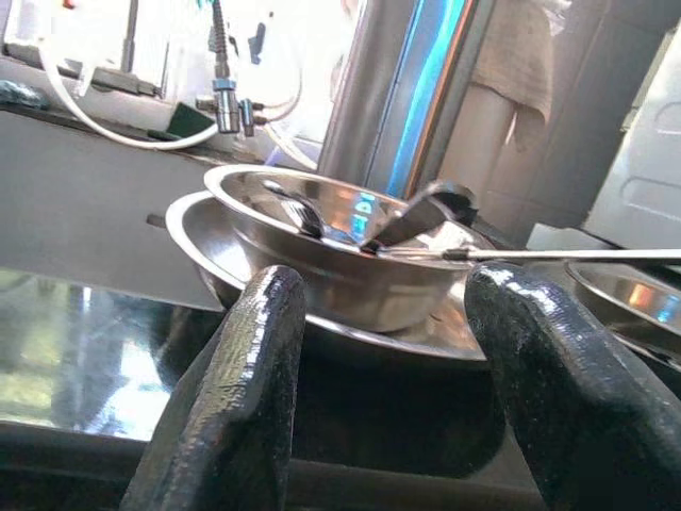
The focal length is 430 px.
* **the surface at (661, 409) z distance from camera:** 54 mm
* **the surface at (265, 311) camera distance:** 74 mm
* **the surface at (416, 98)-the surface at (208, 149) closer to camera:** the surface at (416, 98)
